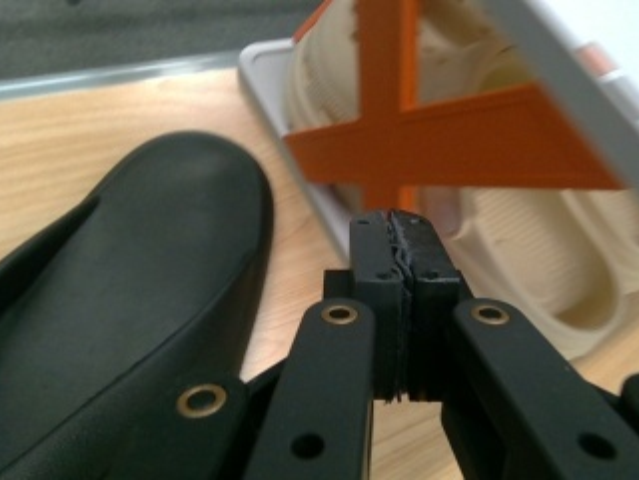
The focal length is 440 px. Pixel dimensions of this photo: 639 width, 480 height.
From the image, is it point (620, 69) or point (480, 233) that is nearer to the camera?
point (620, 69)

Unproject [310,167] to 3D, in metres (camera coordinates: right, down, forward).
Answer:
(-0.005, -0.042, 0.252)

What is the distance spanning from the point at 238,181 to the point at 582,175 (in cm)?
17.1

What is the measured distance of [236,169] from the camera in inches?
9.53

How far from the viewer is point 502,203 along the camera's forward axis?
238 millimetres

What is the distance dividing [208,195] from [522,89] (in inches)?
6.40

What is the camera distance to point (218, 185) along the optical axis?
236 millimetres

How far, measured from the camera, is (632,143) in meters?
0.10

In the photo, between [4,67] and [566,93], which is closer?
[566,93]

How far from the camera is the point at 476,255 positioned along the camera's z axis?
0.20 m

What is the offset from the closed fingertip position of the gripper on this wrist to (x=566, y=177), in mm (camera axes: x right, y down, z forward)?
(53, -20, 6)

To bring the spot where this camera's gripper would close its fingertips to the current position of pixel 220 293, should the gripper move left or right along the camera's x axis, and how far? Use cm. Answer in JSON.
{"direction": "left", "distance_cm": 6.1}

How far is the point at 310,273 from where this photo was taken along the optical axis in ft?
0.82

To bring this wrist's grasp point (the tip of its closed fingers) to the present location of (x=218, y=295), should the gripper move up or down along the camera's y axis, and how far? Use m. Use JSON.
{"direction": "down", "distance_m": 0.023}

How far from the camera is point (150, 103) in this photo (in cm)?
28.1

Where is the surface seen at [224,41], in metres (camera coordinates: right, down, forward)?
(-0.281, -0.593, 1.305)

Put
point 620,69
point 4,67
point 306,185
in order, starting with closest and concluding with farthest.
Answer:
1. point 620,69
2. point 306,185
3. point 4,67

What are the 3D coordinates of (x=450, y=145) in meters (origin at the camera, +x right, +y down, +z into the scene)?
(0.047, -0.034, 0.152)

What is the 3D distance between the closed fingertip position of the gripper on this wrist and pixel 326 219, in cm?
14.9

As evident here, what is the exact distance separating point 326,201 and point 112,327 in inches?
5.15

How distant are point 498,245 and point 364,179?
89 mm

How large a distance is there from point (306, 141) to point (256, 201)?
0.04 meters

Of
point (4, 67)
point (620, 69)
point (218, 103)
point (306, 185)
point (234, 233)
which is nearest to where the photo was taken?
point (620, 69)

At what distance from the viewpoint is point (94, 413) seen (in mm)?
166

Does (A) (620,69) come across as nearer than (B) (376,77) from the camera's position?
Yes

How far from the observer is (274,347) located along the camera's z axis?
225mm

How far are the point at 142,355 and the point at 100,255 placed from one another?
5.3 cm
